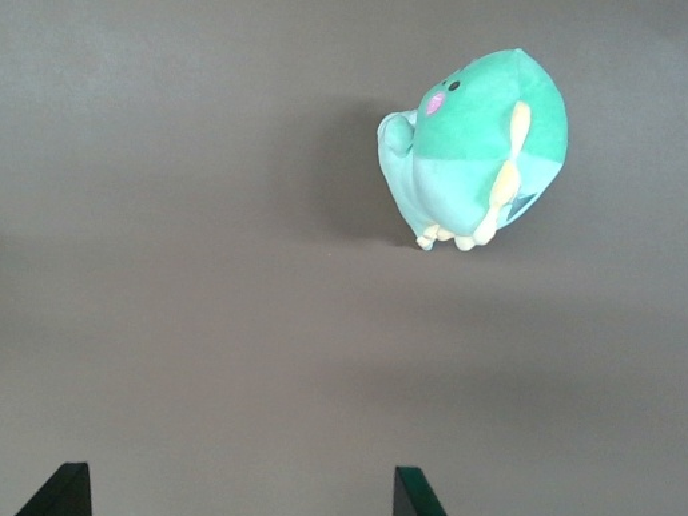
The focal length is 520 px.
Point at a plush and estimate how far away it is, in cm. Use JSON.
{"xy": [469, 161], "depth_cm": 34.7}
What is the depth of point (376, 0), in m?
0.482
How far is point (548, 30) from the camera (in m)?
0.483
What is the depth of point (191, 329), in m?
0.562
